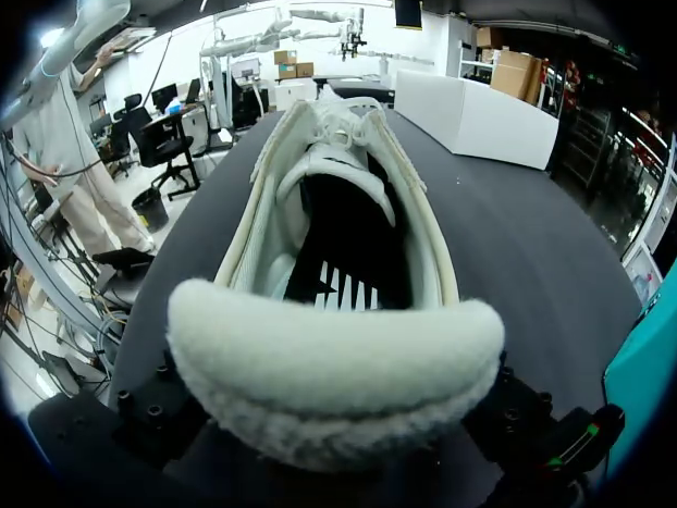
the surface at 158,232 depth value: 135.0 cm
depth at the surface at 441,72: 309.8 cm
depth to the surface at 442,152: 35.0 cm
distance the surface at 206,104 to the surface at 158,232: 117.4 cm
the surface at 509,178 depth: 30.4 cm
shallower of the surface at 224,233 and the surface at 522,161: the surface at 224,233
viewer distance to the surface at 206,104: 146.5 cm
Euclidean distance the surface at 224,233 to the surface at 522,161: 56.2 cm
